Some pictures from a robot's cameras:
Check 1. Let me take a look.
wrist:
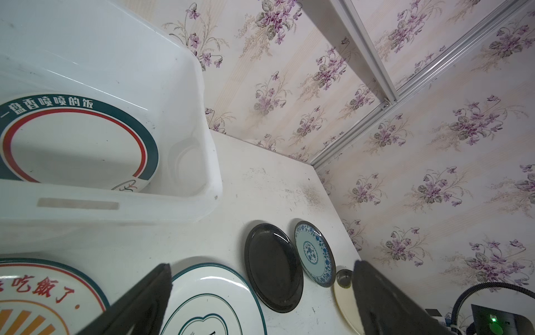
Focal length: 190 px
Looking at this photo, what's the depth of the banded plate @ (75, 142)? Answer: 26.4 centimeters
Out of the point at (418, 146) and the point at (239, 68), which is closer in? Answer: The point at (239, 68)
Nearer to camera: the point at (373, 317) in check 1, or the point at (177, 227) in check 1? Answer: The point at (373, 317) in check 1
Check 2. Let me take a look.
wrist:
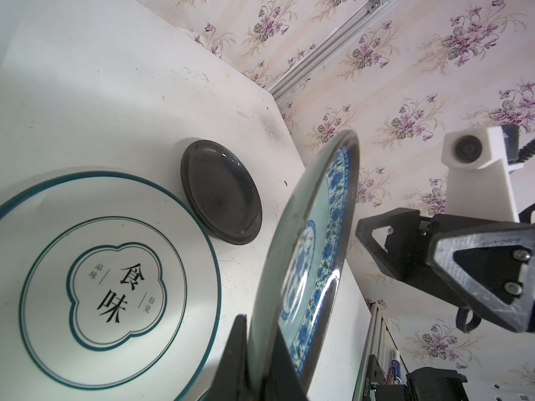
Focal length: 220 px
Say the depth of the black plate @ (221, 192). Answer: 32.2 centimeters
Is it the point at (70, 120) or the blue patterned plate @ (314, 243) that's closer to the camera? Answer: The blue patterned plate @ (314, 243)
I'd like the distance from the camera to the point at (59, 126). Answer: 18.7 centimeters
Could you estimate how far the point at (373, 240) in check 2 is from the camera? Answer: 20.3 centimeters
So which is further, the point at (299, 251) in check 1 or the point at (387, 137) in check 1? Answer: The point at (387, 137) in check 1
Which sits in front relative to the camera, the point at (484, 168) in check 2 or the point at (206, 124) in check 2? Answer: The point at (484, 168) in check 2
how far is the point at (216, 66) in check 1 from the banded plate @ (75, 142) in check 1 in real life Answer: 29.7 centimeters
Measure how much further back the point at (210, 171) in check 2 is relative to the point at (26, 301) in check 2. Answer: 18.9 centimeters
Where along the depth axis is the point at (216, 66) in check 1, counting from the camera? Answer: 43.8 centimeters
